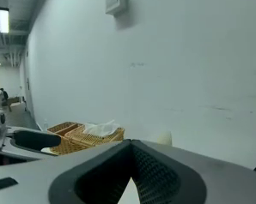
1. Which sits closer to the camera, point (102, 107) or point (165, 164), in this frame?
point (165, 164)
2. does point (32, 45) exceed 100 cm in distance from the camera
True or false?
true
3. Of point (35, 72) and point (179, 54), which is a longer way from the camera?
point (35, 72)
